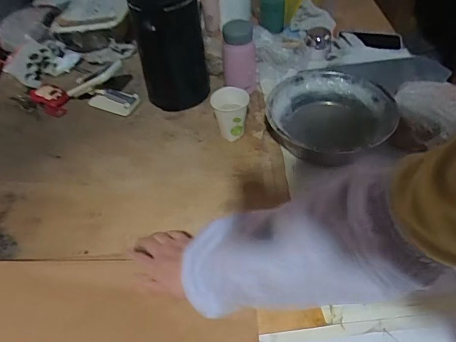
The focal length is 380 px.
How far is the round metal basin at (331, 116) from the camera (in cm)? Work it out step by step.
Edge pixels: (264, 114), (400, 114)
True span ~ 26.3 cm
Apparent span = 400 - 264 = 136 px
Depth = focal length * true span / apparent span = 380 * 26.3 / 136 = 73.5 cm
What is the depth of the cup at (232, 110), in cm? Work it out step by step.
Edge pixels: (229, 86), (229, 141)
True span ~ 11.0 cm
Apparent span = 141 - 86 = 55 px
Depth = focal length * true span / apparent span = 380 * 11.0 / 55 = 76.0 cm
